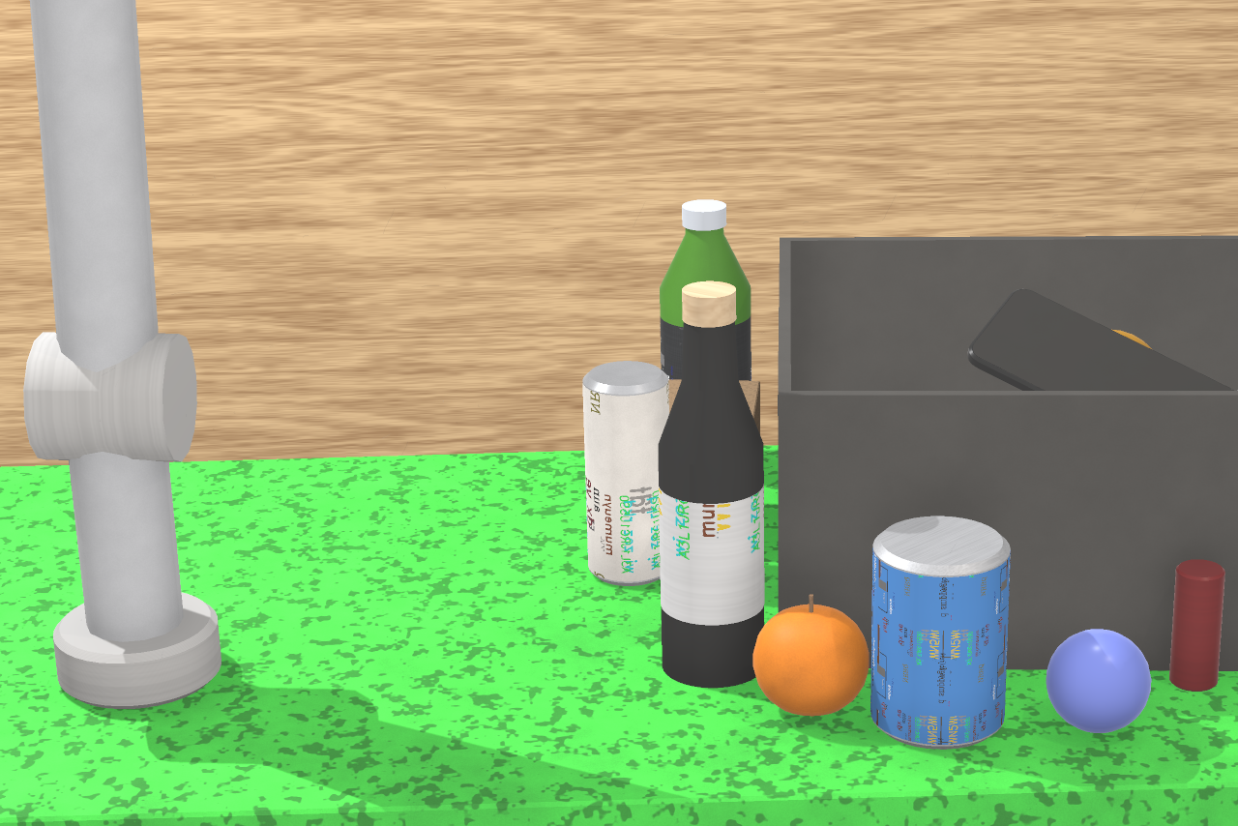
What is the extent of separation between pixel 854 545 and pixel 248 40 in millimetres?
791

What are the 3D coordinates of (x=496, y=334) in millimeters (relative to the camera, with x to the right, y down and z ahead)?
(-101, -65, 2074)

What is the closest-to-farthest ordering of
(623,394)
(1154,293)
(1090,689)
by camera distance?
(1090,689)
(623,394)
(1154,293)

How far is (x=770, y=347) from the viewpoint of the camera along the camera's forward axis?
2.082 meters

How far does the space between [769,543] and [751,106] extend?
1.652 ft

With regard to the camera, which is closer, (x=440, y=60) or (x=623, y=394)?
(x=623, y=394)

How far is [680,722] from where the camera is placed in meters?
1.402

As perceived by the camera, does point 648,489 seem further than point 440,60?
No

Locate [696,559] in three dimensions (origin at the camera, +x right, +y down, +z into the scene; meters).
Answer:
(0.044, 0.083, 1.412)

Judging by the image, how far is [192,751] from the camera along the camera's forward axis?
1.384m

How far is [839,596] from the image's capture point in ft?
4.733

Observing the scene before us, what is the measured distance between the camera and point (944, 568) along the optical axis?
1.326 meters

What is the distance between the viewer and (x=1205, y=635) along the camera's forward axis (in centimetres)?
140.7

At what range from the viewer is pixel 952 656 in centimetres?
134.1

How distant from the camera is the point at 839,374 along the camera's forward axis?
5.593 feet

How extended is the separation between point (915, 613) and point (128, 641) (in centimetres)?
45.1

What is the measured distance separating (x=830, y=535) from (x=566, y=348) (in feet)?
2.237
